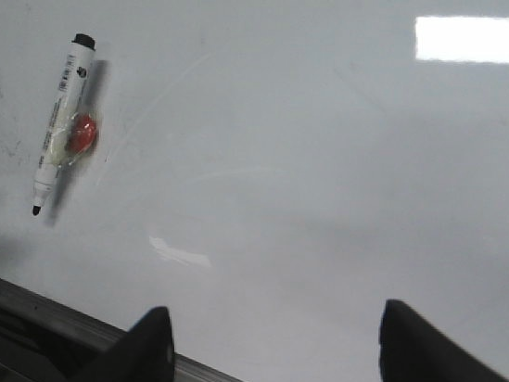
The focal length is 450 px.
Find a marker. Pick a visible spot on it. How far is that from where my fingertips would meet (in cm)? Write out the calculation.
Where the fingertips would meet: pixel (281, 336), depth ≈ 11.7 cm
Marker: pixel (76, 71), depth ≈ 30.9 cm
Forward = object depth - fingertip depth = 30.9 - 11.7 = 19.2 cm
Right of the fingertips ≈ -13.7 cm
Down from the fingertips ≈ -12.7 cm
Straight-line distance = sqrt(forward^2 + right^2 + down^2) = sqrt(19.2^2 + (-13.7)^2 + (-12.7)^2) = 26.8 cm
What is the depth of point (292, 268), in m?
0.28
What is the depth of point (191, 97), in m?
0.31
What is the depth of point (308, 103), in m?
0.28
